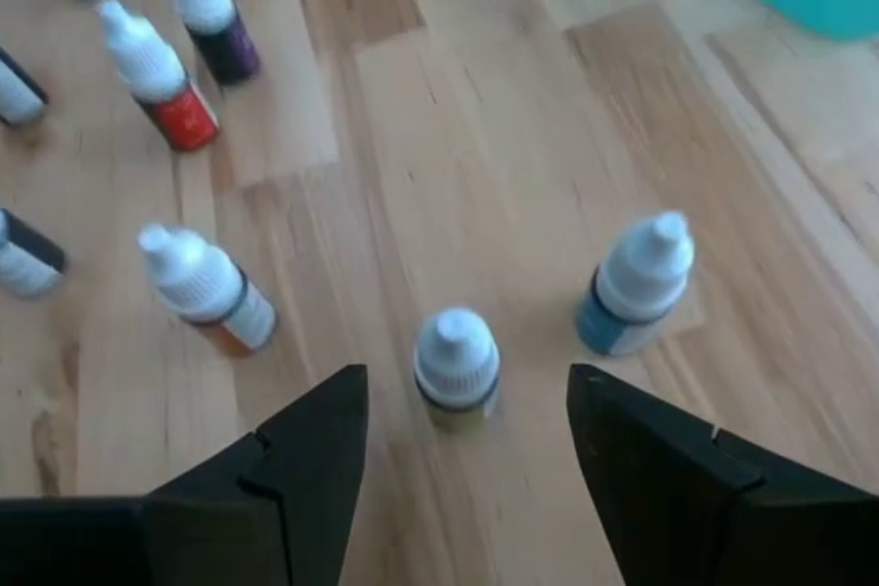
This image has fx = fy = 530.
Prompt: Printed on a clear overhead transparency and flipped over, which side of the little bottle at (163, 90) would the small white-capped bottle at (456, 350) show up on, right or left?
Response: left

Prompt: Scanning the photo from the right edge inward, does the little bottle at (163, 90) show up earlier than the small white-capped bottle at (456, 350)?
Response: no

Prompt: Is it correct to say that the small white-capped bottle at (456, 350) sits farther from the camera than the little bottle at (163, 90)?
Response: no

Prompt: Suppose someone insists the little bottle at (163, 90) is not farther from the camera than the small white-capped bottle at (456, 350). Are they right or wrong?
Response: wrong

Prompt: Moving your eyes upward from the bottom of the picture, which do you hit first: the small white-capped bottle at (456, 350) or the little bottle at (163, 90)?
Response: the small white-capped bottle

